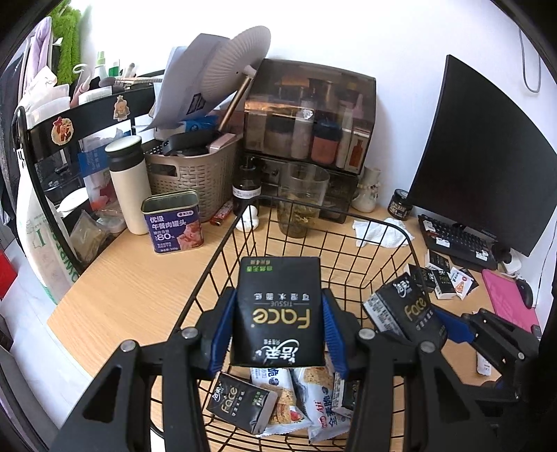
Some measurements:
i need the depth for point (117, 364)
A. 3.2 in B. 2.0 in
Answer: B.
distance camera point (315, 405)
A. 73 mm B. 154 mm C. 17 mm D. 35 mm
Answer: B.
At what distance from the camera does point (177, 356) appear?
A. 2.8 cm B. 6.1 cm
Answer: B.
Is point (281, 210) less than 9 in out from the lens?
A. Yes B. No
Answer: B.
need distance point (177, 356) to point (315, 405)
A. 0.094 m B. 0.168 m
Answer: B.
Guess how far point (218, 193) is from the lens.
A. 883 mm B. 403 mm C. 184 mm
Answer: B.
